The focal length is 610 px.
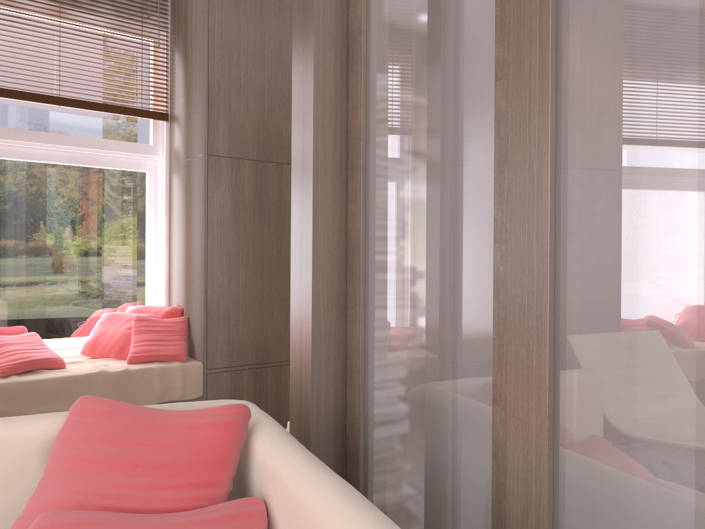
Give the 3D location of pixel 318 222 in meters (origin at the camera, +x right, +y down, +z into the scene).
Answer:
(-0.10, -0.12, 1.75)

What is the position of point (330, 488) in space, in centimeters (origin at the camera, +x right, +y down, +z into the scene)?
(-4, 39, 107)

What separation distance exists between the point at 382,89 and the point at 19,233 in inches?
121

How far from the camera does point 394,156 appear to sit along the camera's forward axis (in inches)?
60.4

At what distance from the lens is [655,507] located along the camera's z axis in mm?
776

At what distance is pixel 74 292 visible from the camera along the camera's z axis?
3966 millimetres

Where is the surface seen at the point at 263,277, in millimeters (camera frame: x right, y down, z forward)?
(-581, 83, 3977)

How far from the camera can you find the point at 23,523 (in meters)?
1.33

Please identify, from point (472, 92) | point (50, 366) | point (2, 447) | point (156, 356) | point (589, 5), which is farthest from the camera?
point (156, 356)

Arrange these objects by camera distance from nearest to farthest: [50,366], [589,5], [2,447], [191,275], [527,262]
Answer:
[589,5], [527,262], [2,447], [50,366], [191,275]

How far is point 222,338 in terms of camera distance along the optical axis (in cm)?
381

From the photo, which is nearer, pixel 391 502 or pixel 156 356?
pixel 391 502

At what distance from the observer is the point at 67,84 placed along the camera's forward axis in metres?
3.88

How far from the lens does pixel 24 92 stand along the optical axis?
3.66 metres

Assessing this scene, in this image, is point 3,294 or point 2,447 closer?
point 2,447

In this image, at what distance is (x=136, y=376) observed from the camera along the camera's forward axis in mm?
3488

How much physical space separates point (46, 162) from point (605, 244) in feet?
12.6

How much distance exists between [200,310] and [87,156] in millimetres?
1290

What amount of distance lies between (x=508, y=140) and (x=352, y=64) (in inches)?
31.3

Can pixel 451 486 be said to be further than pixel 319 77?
No

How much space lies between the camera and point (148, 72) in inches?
161

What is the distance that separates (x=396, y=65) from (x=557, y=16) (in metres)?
0.63

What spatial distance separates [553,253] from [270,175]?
10.6 feet
